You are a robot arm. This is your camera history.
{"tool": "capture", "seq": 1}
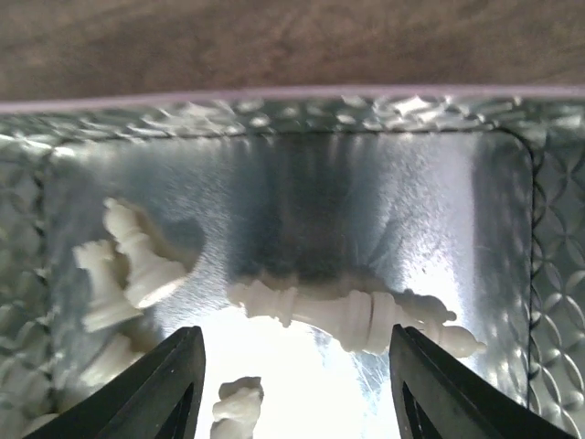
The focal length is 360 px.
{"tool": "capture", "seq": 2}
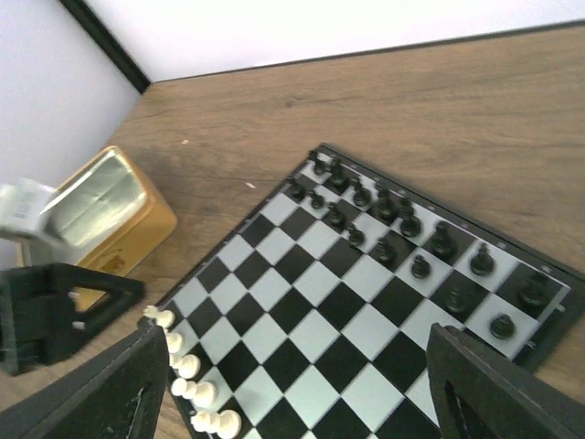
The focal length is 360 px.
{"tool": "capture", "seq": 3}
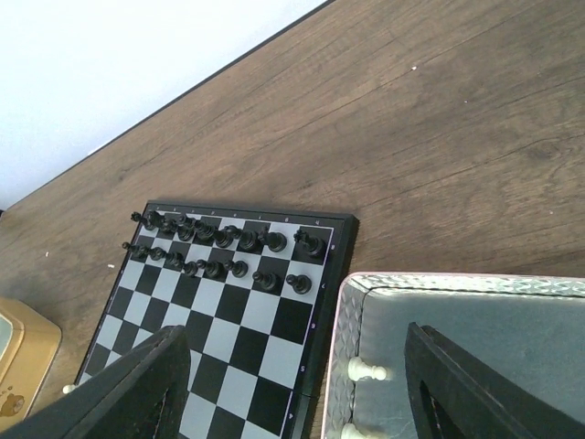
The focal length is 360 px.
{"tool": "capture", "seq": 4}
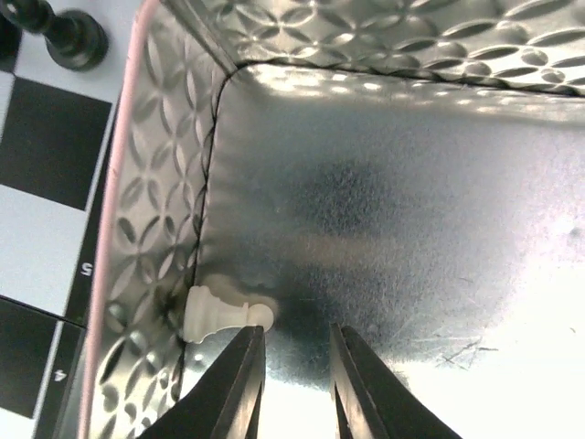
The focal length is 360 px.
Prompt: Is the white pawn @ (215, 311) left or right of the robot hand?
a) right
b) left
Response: b

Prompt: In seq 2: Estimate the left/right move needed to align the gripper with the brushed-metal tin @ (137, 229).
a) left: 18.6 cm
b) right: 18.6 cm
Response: a

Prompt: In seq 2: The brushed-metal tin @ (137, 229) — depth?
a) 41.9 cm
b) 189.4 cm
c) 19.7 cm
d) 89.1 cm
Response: a

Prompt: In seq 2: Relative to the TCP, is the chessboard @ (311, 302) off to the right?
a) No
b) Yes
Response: b

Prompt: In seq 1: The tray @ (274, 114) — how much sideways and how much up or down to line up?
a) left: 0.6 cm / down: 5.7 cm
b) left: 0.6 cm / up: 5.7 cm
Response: b

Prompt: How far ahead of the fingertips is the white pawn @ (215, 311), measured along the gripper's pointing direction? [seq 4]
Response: 1.1 cm

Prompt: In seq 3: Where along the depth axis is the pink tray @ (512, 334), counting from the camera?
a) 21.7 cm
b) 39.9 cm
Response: a

